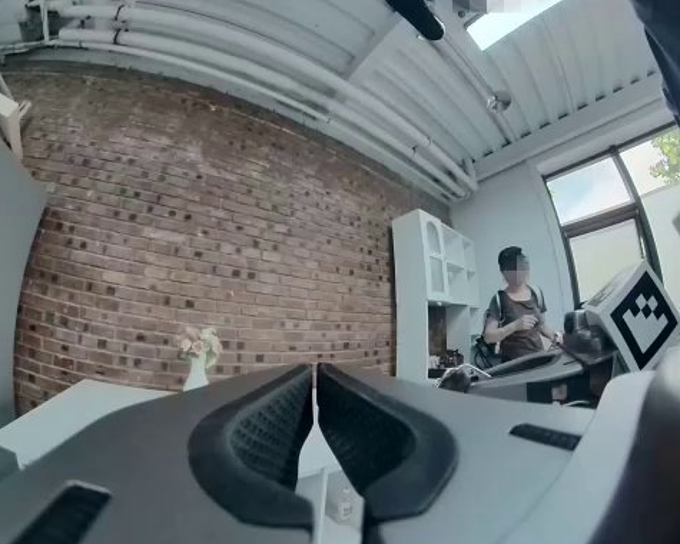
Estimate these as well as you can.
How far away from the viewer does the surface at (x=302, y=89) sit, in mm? 1196 mm
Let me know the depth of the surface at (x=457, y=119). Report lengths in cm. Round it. 189 cm
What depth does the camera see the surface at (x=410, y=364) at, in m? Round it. 1.44 m
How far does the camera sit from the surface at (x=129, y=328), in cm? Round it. 68 cm
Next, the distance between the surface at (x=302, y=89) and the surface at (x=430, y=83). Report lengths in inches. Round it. 48 in
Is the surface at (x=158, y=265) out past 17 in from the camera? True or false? true
